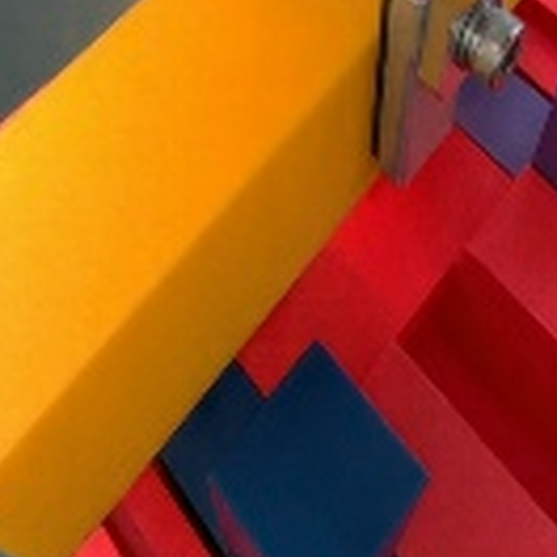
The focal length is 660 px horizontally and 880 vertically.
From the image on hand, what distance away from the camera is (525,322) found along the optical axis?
20.0cm

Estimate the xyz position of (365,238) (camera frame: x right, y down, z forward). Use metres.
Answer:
(0.029, -0.010, 0.218)

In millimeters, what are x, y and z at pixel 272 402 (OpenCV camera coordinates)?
(-1, 18, 130)

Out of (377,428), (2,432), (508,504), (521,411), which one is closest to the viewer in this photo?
(2,432)

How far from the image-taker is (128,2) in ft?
1.04

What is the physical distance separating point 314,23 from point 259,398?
105mm

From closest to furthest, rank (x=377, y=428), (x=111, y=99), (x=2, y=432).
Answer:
(x=2, y=432) → (x=111, y=99) → (x=377, y=428)

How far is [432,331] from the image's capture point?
0.787 feet

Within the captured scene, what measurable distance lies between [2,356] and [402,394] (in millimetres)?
122

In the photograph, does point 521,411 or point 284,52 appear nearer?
point 284,52

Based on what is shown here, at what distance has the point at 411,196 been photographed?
22.3cm

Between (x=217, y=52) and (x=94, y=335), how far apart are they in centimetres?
4.3

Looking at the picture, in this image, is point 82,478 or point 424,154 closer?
point 82,478

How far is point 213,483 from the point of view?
0.13 metres

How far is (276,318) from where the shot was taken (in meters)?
0.21

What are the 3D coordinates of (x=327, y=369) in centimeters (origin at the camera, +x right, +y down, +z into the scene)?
(1.0, 1.3, 13.2)

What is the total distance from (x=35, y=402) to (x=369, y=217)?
0.15 meters

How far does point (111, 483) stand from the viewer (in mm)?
115

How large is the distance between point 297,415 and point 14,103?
0.22 m

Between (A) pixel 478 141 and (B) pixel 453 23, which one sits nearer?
(B) pixel 453 23

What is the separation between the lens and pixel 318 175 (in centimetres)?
12.0

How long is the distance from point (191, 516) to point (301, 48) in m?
0.12

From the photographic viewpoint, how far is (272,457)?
12.7 centimetres
